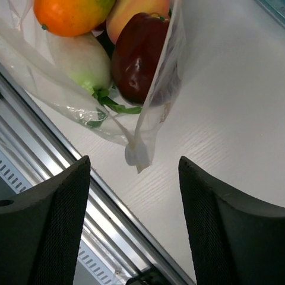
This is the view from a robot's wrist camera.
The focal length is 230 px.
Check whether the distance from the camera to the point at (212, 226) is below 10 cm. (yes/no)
yes
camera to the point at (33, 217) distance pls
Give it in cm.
The camera is 6.3 cm from the point at (33, 217).
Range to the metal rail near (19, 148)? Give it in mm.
Somewhere near 414 mm.
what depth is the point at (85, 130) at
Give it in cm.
39.3 cm from the camera.
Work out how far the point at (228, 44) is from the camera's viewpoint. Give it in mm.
Maybe 333 mm.
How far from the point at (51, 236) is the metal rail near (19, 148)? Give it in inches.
Around 15.9 in.
